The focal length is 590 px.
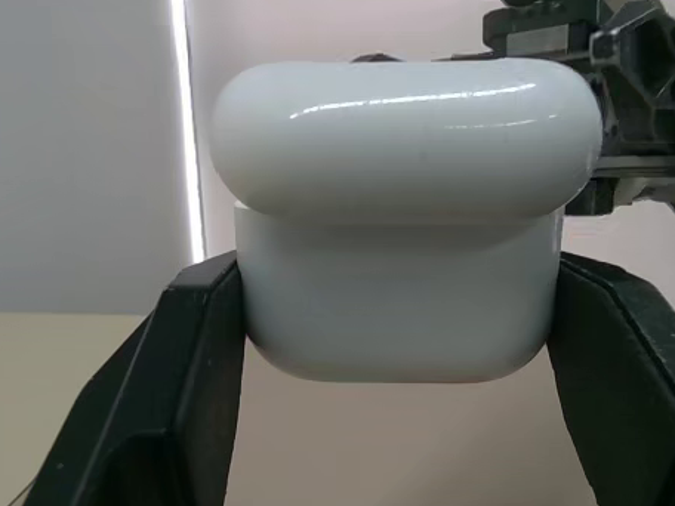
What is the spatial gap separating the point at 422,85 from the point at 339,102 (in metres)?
0.011

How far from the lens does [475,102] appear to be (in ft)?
0.234

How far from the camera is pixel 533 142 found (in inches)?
2.77

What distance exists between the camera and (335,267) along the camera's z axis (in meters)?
0.087

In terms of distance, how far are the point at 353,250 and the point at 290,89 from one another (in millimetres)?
25

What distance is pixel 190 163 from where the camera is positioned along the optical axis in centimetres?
108.4

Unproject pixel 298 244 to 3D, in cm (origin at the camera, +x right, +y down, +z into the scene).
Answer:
(-0.6, -0.1, 8.6)

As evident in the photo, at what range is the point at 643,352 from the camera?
0.219 ft

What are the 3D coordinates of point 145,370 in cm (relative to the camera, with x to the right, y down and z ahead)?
(-2.2, 1.3, 6.6)

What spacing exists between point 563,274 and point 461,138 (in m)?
0.034

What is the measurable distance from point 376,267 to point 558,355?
0.108ft

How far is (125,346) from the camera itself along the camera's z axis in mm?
71

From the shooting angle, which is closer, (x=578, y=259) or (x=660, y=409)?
(x=660, y=409)

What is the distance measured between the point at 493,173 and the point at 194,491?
0.051m

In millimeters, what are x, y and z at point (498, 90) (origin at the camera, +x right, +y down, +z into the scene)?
(20, -20, 72)

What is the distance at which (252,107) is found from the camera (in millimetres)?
75

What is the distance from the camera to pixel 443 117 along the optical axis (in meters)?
0.071

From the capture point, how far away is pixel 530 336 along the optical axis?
0.296 feet
